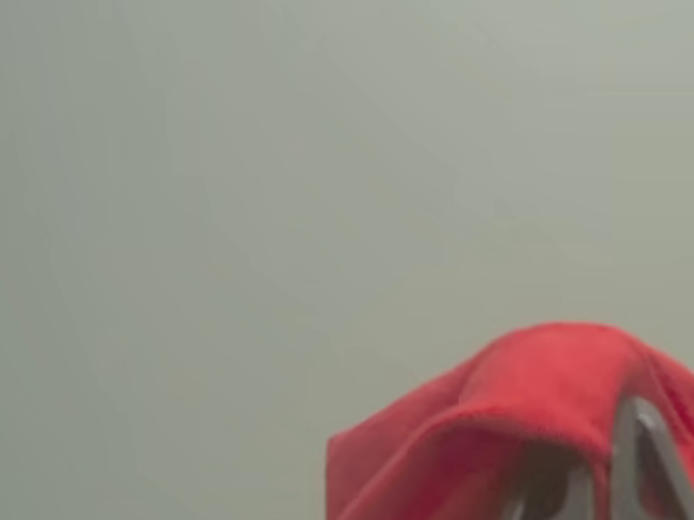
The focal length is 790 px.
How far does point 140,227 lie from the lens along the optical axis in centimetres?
69.6

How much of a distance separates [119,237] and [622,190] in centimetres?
46.7

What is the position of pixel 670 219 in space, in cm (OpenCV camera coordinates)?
(34.6, -5.1, 82.7)

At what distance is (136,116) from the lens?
693mm

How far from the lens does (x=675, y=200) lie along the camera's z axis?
82.8cm

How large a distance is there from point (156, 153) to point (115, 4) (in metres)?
0.110

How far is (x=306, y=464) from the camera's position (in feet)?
2.413

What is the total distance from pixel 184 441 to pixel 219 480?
45 millimetres

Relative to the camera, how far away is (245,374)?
71.9cm

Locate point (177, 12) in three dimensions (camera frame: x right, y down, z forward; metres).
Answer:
(-0.120, -0.186, 0.696)

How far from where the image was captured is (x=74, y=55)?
0.681m

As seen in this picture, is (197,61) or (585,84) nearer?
(197,61)

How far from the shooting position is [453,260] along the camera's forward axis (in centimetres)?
76.5

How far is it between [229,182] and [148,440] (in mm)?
218

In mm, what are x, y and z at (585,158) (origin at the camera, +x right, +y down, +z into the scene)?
(236, -108, 796)

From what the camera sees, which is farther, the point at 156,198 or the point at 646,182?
the point at 646,182

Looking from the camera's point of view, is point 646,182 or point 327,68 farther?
point 646,182

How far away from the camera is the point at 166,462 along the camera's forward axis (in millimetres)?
705

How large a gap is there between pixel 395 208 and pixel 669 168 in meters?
0.312

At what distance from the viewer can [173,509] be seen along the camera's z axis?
27.87 inches

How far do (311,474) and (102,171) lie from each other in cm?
29.5
